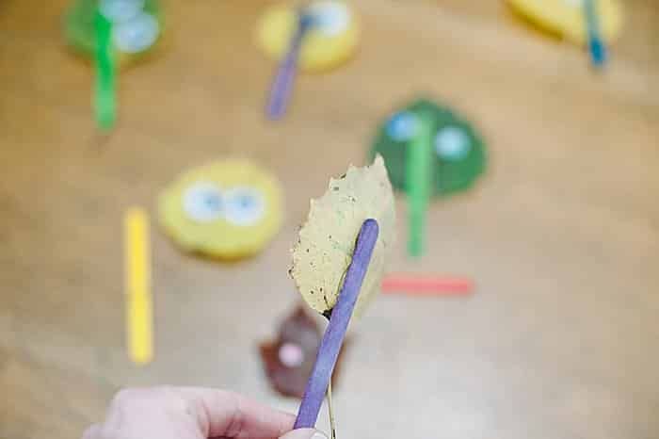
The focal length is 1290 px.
**Question:** Longest visible extent of the yellow craft stick at (138, 286)? Give it in meters. Digits only.
**Answer:** 0.11

**Question:** Quick one: depth of the red craft stick at (425, 284)? Give it in meters. Digits only.
**Answer:** 0.90

**Question:** What's the actual width across the purple craft stick at (336, 328)? Give it in meters. Digits only.
**Answer:** 0.01

**Question:** Quick question, how long is the green craft stick at (418, 180)? Give it in meters. Digits only.
**Answer:** 0.10

**Question:** How long does the purple craft stick at (336, 328) measure from end to end? Give it in meters. Digits only.
**Answer:** 0.11

